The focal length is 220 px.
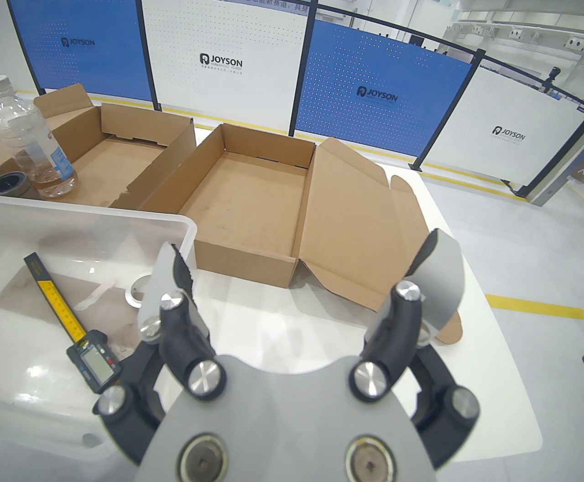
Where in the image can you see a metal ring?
(137, 289)

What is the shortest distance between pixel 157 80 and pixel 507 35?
3874mm

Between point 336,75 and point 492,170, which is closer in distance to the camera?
point 336,75

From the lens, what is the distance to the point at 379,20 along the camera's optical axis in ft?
5.577

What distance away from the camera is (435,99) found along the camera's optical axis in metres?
1.939

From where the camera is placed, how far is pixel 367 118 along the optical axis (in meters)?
2.170

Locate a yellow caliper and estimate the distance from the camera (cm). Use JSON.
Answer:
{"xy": [69, 324], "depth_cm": 22.0}

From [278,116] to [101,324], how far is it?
2406 millimetres

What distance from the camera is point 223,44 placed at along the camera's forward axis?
1.847 metres

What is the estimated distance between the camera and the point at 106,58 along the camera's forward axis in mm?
1977

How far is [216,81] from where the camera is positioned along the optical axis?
6.794 feet

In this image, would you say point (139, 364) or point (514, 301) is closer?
point (139, 364)

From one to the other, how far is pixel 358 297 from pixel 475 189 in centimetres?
276.6

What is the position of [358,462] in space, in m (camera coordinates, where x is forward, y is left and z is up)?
(0.044, -0.015, -0.051)

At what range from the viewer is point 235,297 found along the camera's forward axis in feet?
0.934

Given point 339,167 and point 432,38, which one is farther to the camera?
point 432,38

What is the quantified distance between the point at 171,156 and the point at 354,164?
37.4 centimetres

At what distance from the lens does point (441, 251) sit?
0.084m

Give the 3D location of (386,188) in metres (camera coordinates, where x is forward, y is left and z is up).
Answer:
(0.496, -0.218, 0.099)
